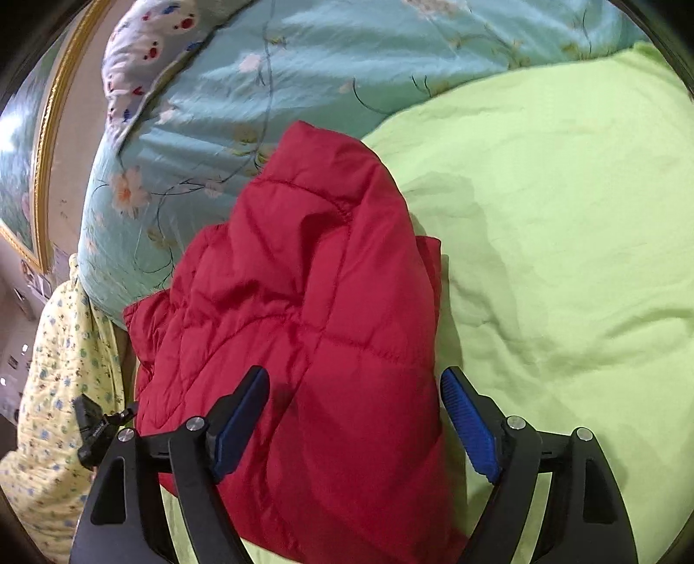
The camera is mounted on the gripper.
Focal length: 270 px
<question>If I'm looking through this camera, how far away is the point at column 232, row 501?</question>
<answer>10 centimeters.</answer>
<question>Compare the point at column 348, row 195 with the point at column 258, row 77: which one is closer to the camera?</question>
<answer>The point at column 348, row 195.</answer>
<question>i need the depth for the point at column 323, row 69</question>
<answer>23 centimeters.</answer>
